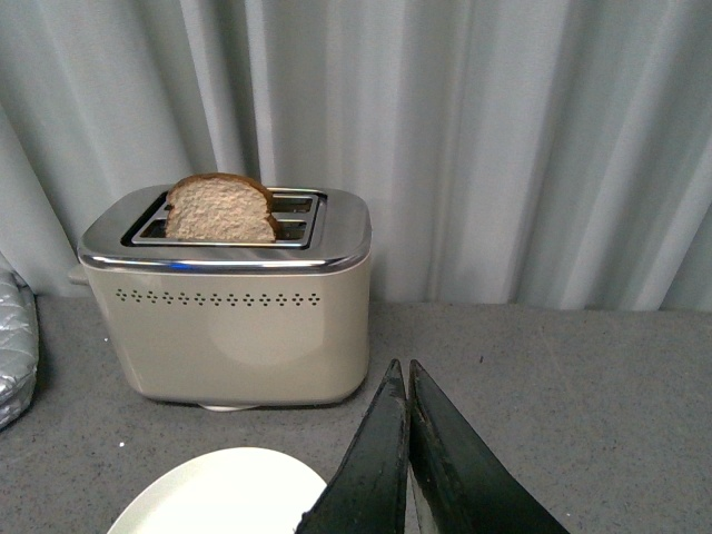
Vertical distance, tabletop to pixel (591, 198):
15 cm.
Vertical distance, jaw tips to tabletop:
29 cm.
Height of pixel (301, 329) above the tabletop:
11 cm.
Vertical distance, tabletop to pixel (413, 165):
19 cm.
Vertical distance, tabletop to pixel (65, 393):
0 cm.
